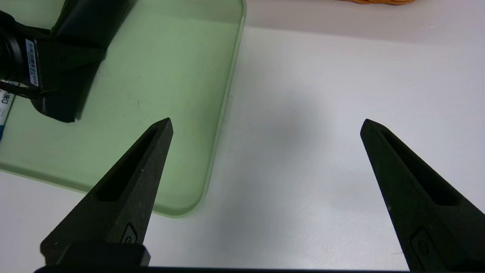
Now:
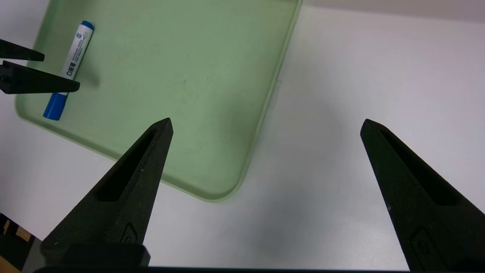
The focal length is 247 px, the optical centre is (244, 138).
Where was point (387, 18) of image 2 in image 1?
[319, 33]
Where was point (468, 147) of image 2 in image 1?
hidden
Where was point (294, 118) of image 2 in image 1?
[248, 128]
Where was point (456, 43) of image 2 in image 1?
[374, 54]
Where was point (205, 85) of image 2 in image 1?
[159, 103]
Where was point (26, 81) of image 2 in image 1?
out of view
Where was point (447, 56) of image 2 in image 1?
[369, 65]
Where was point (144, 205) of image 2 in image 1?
on the gripper
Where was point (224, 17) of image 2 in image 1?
[172, 36]
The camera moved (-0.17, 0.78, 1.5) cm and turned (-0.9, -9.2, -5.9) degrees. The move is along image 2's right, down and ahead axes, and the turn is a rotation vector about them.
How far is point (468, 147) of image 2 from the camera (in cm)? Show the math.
Match in image 1: hidden, so can't triangulate
Depth ≈ 19.9 cm
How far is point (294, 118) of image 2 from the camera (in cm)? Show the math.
Match in image 1: (248, 128)
Lens distortion: small
With the camera's turn undone = (248, 128) rotated by (0.9, 9.2, 5.9) degrees = (289, 126)
Disparity in y = 126 - 118 = 8 px, too small to triangulate
Depth ≈ 24.7 cm
